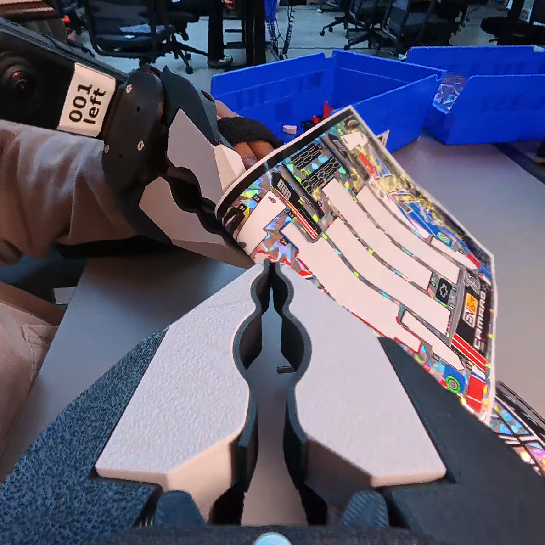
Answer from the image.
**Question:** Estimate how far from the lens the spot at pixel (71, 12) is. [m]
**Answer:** Roughly 3.730 m

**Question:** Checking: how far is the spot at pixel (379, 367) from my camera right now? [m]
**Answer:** Roughly 0.084 m

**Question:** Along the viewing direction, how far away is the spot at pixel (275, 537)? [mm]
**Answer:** Roughly 49 mm

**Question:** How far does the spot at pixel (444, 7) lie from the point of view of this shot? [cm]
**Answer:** Roughly 338.0 cm

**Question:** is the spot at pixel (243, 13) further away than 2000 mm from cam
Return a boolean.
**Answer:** True

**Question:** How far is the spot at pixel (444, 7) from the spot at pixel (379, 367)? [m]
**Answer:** Roughly 4.267 m

